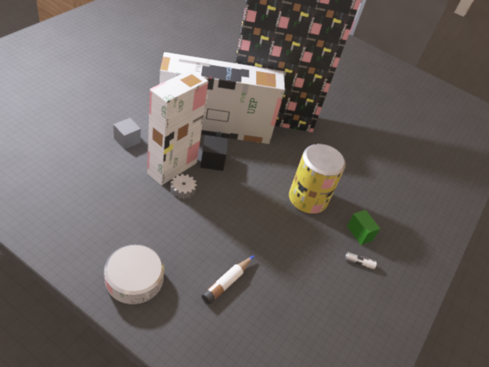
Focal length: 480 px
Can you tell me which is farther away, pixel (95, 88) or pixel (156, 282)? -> Pixel (95, 88) is the more distant one.
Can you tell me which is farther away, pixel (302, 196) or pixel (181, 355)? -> Pixel (302, 196) is the more distant one.
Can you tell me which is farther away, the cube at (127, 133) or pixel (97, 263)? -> The cube at (127, 133) is the more distant one.
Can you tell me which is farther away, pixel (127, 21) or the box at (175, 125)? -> Pixel (127, 21) is the more distant one.
